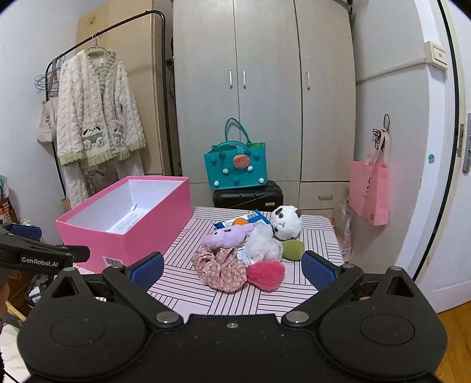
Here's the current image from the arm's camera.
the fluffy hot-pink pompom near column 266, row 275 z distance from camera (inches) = 13.0
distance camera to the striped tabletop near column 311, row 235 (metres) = 0.476
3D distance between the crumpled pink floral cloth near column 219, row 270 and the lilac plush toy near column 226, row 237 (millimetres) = 66
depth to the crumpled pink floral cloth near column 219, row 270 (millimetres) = 339
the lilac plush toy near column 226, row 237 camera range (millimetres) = 385
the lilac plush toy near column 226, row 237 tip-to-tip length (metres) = 0.094
